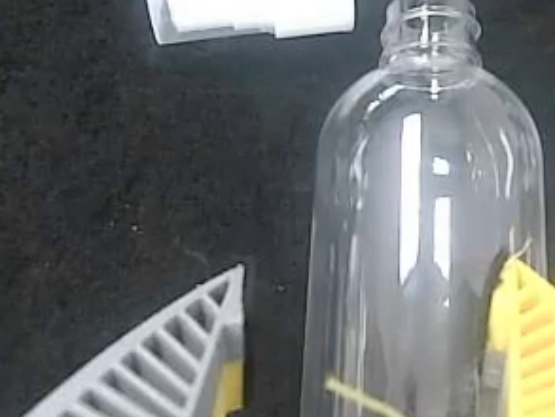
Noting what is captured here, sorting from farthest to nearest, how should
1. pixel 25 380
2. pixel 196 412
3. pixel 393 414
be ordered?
pixel 25 380 > pixel 393 414 > pixel 196 412

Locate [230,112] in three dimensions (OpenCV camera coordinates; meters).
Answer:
(-0.010, -0.020, 0.184)

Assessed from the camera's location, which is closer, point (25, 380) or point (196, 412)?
point (196, 412)

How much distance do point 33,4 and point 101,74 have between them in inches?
0.90

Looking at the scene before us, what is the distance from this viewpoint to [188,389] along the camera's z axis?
0.369ft

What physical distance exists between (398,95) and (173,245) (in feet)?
0.183

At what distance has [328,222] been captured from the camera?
155 millimetres

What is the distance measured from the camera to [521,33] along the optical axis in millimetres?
192

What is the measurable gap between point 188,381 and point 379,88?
0.065 m

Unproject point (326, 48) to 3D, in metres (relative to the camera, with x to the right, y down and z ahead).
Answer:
(0.011, -0.035, 0.189)

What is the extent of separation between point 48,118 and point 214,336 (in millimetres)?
81

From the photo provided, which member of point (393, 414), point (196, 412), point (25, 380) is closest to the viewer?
point (196, 412)

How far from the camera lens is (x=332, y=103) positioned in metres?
0.185

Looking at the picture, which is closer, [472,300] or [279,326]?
[472,300]

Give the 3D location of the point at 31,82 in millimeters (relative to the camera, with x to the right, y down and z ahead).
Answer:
(-51, -27, 186)

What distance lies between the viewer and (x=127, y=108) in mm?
184

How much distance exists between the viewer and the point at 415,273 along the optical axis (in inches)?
5.57

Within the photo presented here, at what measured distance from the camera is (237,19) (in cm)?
18.3

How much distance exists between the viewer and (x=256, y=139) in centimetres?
18.2

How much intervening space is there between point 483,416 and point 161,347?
0.050m

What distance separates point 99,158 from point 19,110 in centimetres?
2.0

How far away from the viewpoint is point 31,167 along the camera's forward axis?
0.179m

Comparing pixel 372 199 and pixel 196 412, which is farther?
pixel 372 199
